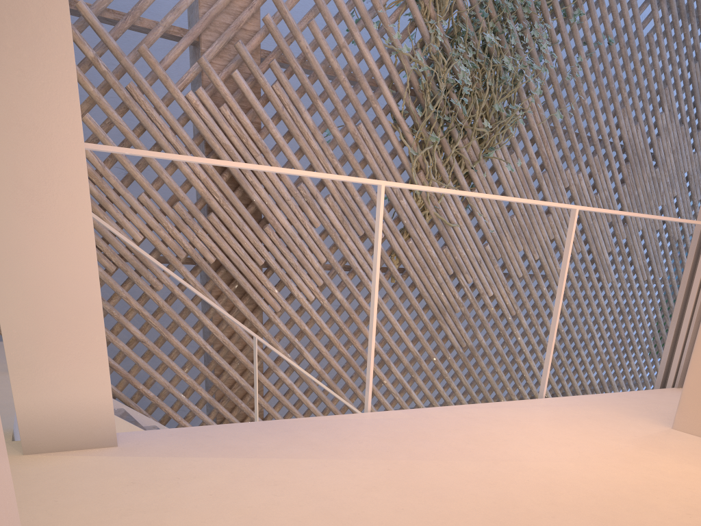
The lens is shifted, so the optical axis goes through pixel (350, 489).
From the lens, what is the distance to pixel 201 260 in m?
2.30

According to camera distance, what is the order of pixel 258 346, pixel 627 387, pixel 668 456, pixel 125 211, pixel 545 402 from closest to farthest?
pixel 668 456 → pixel 545 402 → pixel 125 211 → pixel 258 346 → pixel 627 387

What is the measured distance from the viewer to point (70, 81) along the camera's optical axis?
0.80m

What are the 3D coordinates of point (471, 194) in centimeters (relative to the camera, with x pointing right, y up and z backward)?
(27, 66, -126)

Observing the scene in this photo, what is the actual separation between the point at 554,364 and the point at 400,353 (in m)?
1.33

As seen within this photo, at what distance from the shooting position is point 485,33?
2528 mm

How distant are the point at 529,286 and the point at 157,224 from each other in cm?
221

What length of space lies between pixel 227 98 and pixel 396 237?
967 millimetres

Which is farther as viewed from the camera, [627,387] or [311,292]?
[627,387]

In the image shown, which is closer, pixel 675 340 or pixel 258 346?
pixel 675 340

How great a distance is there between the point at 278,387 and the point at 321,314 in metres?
0.41

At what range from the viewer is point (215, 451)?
1018 millimetres

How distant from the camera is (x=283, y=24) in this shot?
3.47 metres

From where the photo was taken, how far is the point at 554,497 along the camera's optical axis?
0.89m

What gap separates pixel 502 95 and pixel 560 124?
16.7 inches

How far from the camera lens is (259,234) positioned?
2400mm

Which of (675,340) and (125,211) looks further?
(125,211)

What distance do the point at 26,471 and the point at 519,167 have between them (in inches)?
122

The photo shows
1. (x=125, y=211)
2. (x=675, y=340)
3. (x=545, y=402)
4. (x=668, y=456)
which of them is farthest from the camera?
(x=125, y=211)

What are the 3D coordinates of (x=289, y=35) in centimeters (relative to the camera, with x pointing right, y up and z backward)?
(-24, 182, -226)

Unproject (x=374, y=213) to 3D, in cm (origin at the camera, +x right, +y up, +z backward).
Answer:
(17, 204, -416)

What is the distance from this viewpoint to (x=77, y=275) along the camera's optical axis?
0.89 metres

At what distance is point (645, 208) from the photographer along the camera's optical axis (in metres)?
3.74
